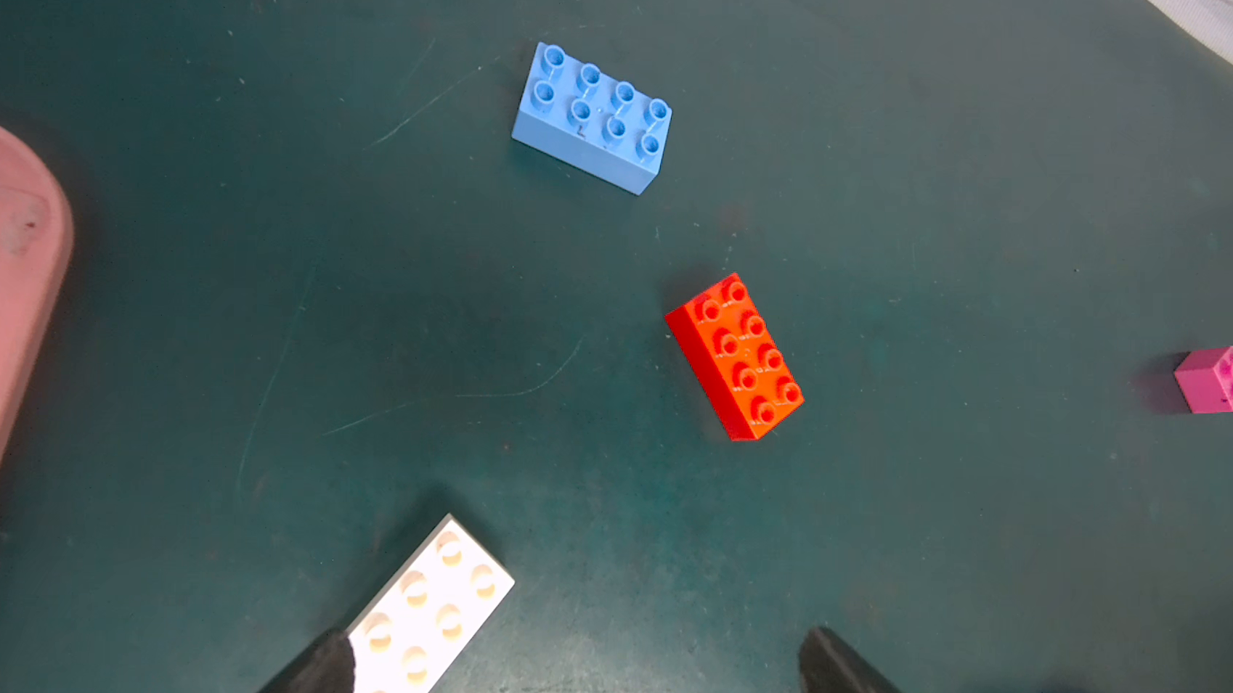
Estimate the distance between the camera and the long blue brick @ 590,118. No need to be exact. 20 cm or so.
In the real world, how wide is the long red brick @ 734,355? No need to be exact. Maybe 4 cm.
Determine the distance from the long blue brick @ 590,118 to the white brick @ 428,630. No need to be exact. Close to 19 cm.
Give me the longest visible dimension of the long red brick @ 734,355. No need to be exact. 6 cm, roughly.
